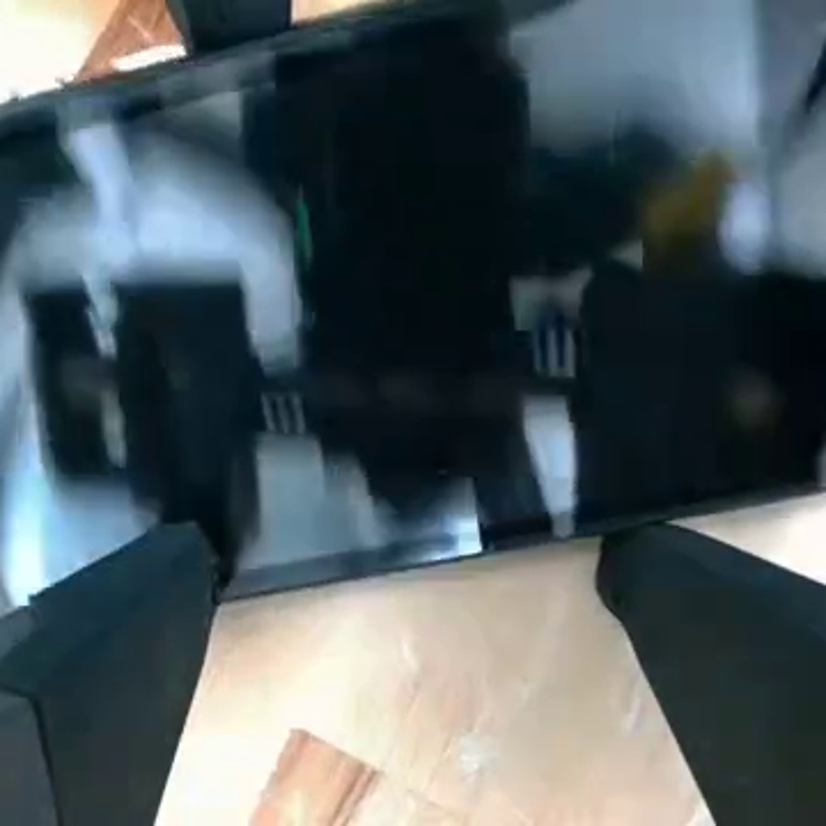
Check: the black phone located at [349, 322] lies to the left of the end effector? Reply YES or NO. YES.
